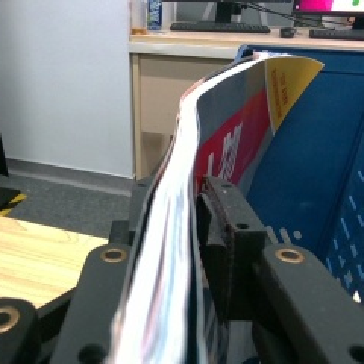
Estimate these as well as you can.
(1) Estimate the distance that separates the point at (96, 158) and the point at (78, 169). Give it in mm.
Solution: 136 mm
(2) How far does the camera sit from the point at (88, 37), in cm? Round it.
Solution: 133 cm
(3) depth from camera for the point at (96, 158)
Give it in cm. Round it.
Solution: 163 cm
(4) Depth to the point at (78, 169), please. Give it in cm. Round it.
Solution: 169 cm
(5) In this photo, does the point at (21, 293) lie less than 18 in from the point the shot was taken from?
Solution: yes
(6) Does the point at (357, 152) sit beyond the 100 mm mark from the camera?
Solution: yes
